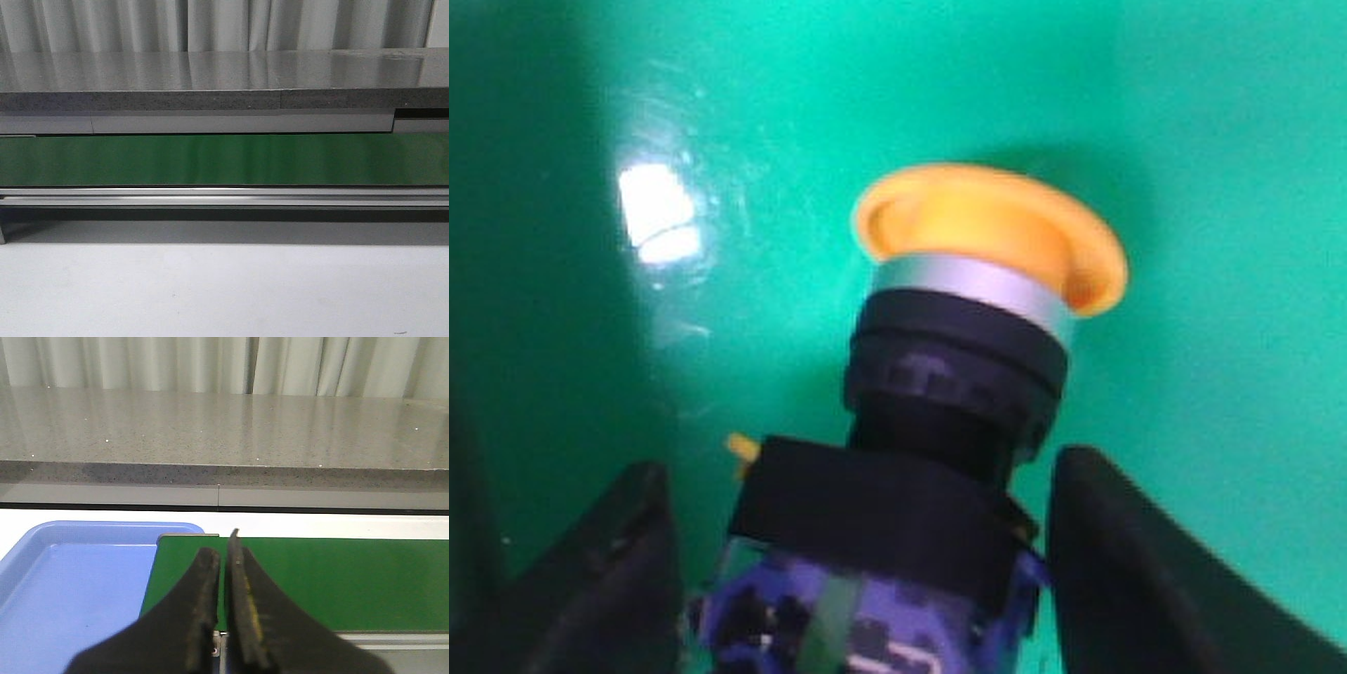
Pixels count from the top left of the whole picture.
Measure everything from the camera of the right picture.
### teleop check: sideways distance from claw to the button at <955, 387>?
right 0.3 inches

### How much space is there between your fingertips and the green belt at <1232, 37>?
roughly 4.2 inches

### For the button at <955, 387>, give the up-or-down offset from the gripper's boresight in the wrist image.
up 0.6 inches

